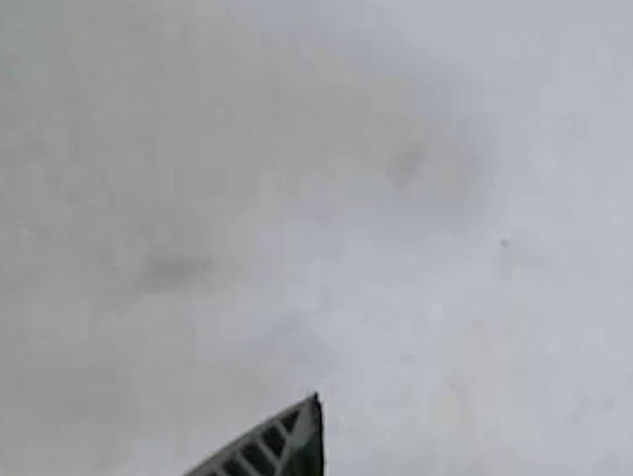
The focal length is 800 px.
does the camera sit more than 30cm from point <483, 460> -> No.
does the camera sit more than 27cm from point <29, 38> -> No.
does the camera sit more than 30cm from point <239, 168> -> No.
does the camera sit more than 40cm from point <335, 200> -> No.
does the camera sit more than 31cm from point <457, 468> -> No.
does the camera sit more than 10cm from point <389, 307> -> Yes.
